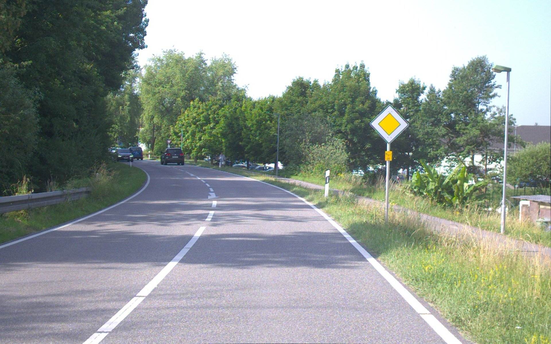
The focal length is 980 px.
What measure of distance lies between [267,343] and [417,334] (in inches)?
61.0

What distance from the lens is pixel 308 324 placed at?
9.42m

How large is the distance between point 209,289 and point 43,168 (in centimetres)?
2989

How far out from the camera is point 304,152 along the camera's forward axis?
75.1 metres

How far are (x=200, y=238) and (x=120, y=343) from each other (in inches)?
440

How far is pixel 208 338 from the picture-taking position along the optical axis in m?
8.64

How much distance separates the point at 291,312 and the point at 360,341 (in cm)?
161

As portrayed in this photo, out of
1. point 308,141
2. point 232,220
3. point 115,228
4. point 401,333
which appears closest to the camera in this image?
point 401,333

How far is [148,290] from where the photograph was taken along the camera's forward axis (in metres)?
11.7

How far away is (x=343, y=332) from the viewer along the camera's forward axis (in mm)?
8958

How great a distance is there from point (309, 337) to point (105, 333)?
182 centimetres

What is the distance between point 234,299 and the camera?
1106cm

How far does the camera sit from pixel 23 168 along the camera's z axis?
38.3 meters

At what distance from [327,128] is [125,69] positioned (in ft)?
53.2

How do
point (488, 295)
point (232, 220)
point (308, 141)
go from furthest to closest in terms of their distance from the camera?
point (308, 141)
point (232, 220)
point (488, 295)

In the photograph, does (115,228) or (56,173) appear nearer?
(115,228)

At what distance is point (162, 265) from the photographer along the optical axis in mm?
14559

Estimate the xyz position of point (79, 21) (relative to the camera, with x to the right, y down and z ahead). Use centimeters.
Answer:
(-871, -655, 4416)

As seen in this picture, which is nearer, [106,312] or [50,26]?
[106,312]

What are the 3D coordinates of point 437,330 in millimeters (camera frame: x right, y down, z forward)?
(1536, 1512, 9235)

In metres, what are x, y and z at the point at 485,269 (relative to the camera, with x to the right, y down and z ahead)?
(2.85, 1.35, 13.27)

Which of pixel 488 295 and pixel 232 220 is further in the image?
pixel 232 220

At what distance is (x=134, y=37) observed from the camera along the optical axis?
72401 millimetres
